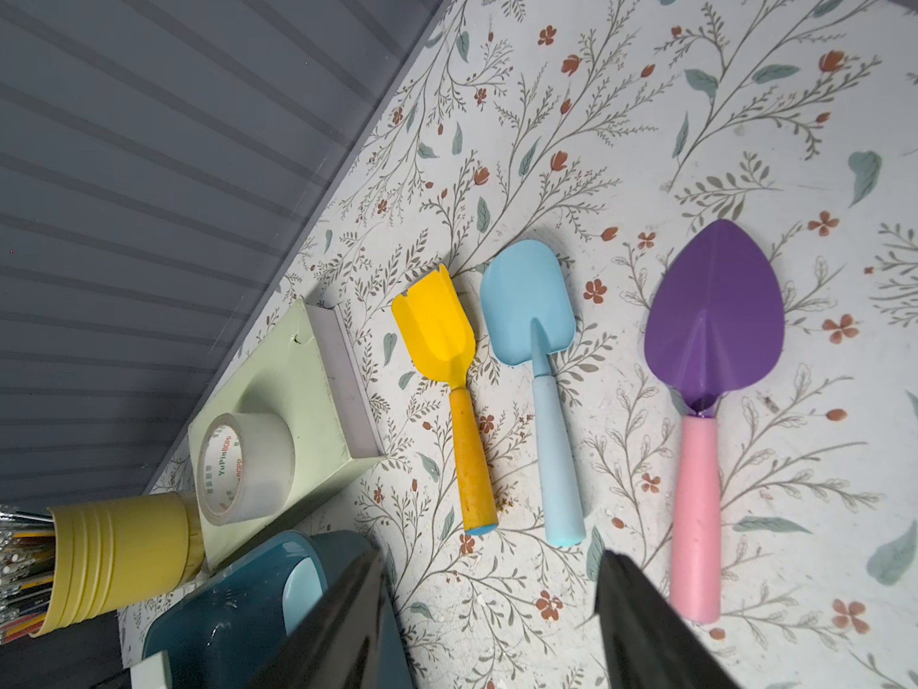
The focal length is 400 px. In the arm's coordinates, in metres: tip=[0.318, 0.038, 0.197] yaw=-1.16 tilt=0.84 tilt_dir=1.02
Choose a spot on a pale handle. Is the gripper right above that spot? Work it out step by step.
Pale handle: pixel (696, 546)
Going straight down, the gripper lands at: (659, 488)
Error right in the image ≈ 0.021 m
Error up in the image ≈ -0.023 m
Image right, in the arm's axes = (cos(yaw), sin(yaw)) = (cos(-1.16), sin(-1.16)) = (0.399, -0.917)
Image up, in the arm's axes = (-sin(yaw), cos(yaw)) = (0.917, 0.399)
Move = error right × image right + error up × image up = 0.021 × (0.399, -0.917) + (-0.023) × (0.917, 0.399) = (-0.013, -0.028) m
New position = tip + move = (0.318, 0.038) + (-0.013, -0.028) = (0.305, 0.010) m
Distance to move = √((-0.013)² + (-0.028)²) = 0.031 m
Lined up (within 0.02 m)? 0.031 ≥ 0.02, so no
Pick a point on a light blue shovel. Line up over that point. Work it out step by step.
Light blue shovel: pixel (526, 304)
Going straight down, the gripper lands at: (659, 488)
Error right in the image ≈ -0.086 m
Error up in the image ≈ 0.121 m
Image right, in the arm's axes = (cos(yaw), sin(yaw)) = (cos(-1.16), sin(-1.16)) = (0.399, -0.917)
Image up, in the arm's axes = (-sin(yaw), cos(yaw)) = (0.917, 0.399)
Move = error right × image right + error up × image up = -0.086 × (0.399, -0.917) + 0.121 × (0.917, 0.399) = (0.077, 0.127) m
New position = tip + move = (0.318, 0.038) + (0.077, 0.127) = (0.395, 0.165) m
Distance to move = √(0.077² + 0.127²) = 0.149 m
Lined up to begin with (within 0.02 m)? 0.149 ≥ 0.02, so no
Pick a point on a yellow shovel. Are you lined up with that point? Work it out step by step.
Yellow shovel: pixel (431, 319)
Going straight down, the gripper lands at: (659, 488)
Error right in the image ≈ -0.179 m
Error up in the image ≈ 0.124 m
Image right, in the arm's axes = (cos(yaw), sin(yaw)) = (cos(-1.16), sin(-1.16)) = (0.399, -0.917)
Image up, in the arm's axes = (-sin(yaw), cos(yaw)) = (0.917, 0.399)
Move = error right × image right + error up × image up = -0.179 × (0.399, -0.917) + 0.124 × (0.917, 0.399) = (0.042, 0.214) m
New position = tip + move = (0.318, 0.038) + (0.042, 0.214) = (0.360, 0.252) m
Distance to move = √(0.042² + 0.214²) = 0.218 m
Lined up (within 0.02 m)? 0.218 ≥ 0.02, so no
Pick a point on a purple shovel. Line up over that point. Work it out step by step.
Purple shovel: pixel (715, 324)
Going straight down, the gripper lands at: (659, 488)
Error right in the image ≈ 0.041 m
Error up in the image ≈ 0.087 m
Image right, in the arm's axes = (cos(yaw), sin(yaw)) = (cos(-1.16), sin(-1.16)) = (0.399, -0.917)
Image up, in the arm's axes = (-sin(yaw), cos(yaw)) = (0.917, 0.399)
Move = error right × image right + error up × image up = 0.041 × (0.399, -0.917) + 0.087 × (0.917, 0.399) = (0.096, -0.003) m
New position = tip + move = (0.318, 0.038) + (0.096, -0.003) = (0.414, 0.035) m
Distance to move = √(0.096² + (-0.003)²) = 0.096 m
Lined up to begin with (within 0.02 m)? 0.096 ≥ 0.02, so no
